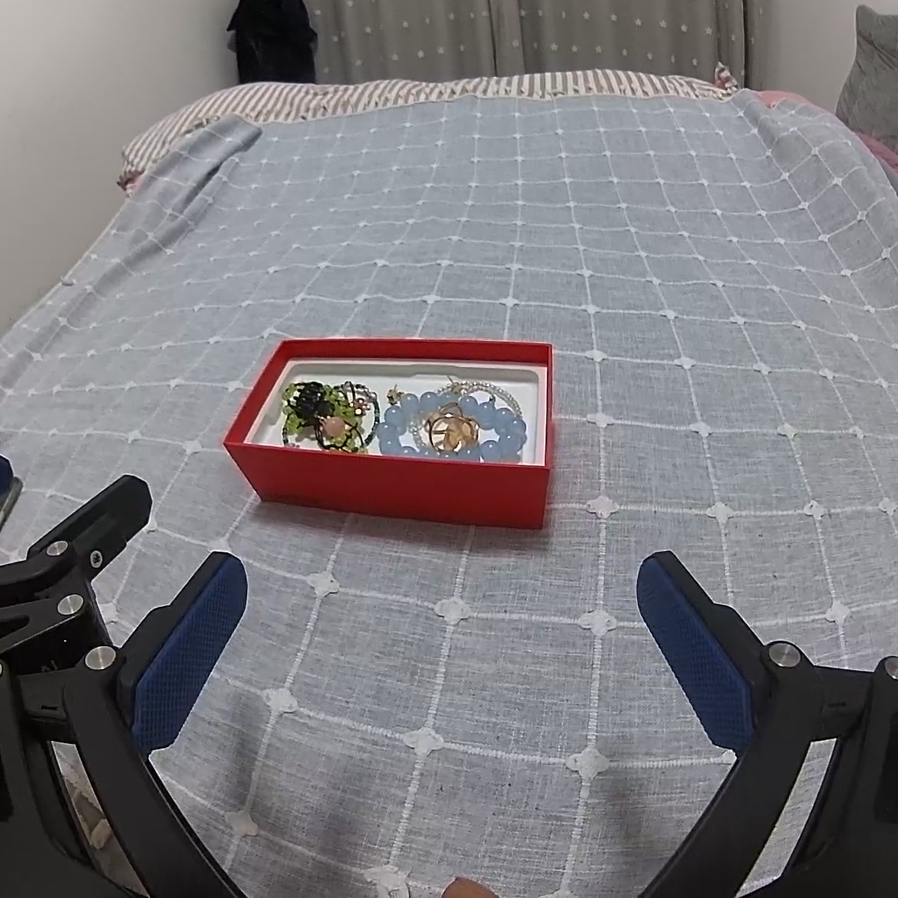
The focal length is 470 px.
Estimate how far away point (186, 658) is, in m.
0.073
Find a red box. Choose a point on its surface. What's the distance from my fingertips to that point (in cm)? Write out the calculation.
Where the fingertips would meet: at (450, 549), depth ≈ 12.9 cm
Red box: at (478, 493), depth ≈ 23.2 cm
Ahead = object depth - fingertip depth = 23.2 - 12.9 = 10.3 cm
Right of the fingertips ≈ 1.5 cm
Down from the fingertips ≈ 0.0 cm
Straight-line distance = sqrt(ahead^2 + right^2 + down^2) = sqrt(10.3^2 + 1.5^2 + 0.0^2) = 10.4 cm
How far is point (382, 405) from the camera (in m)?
0.280
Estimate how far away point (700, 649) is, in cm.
7.0
